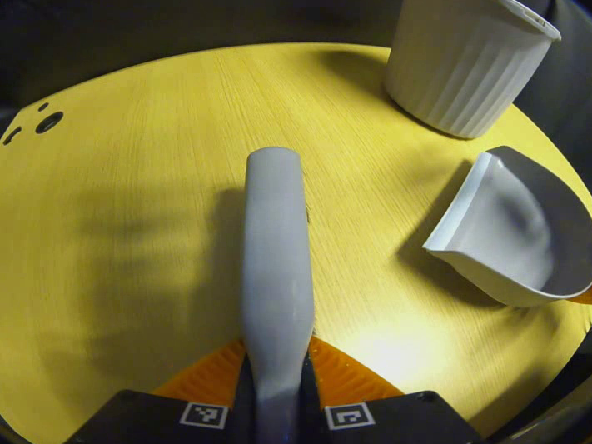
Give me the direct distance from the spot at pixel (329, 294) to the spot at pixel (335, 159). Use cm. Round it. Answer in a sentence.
My estimate is 12 cm.
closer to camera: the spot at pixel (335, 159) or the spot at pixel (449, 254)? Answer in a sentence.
The spot at pixel (449, 254) is closer.
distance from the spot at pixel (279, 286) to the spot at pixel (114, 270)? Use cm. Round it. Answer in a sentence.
It's about 13 cm.
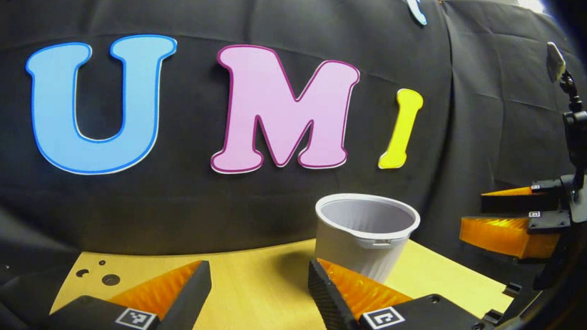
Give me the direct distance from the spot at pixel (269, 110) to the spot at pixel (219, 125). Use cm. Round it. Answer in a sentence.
My estimate is 10 cm.
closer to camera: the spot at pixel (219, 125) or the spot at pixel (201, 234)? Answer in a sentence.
The spot at pixel (219, 125) is closer.
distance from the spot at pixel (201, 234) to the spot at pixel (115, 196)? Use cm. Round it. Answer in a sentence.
It's about 20 cm.
